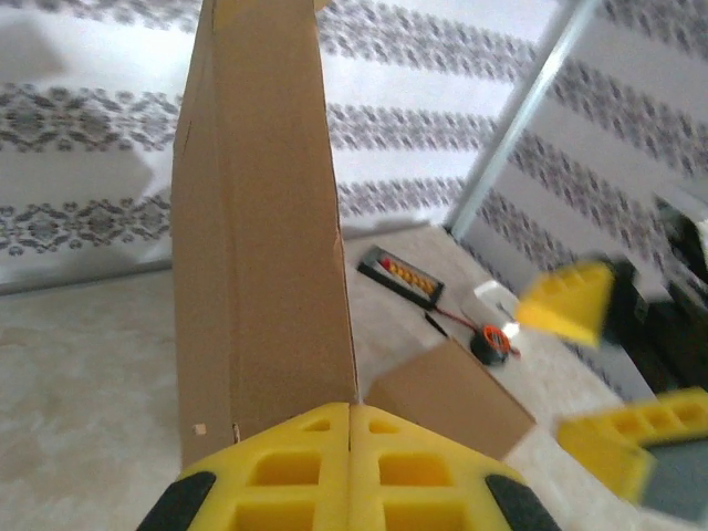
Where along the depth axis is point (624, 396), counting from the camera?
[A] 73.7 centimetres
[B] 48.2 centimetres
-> [A]
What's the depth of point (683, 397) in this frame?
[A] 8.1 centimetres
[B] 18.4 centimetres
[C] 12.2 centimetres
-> [B]
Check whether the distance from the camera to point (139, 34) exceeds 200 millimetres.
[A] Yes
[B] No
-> [A]
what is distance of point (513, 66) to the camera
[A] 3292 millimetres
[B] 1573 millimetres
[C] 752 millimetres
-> [C]
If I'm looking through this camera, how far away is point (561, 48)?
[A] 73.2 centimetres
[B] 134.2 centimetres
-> [A]
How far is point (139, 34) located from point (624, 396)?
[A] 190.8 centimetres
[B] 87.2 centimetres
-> [B]
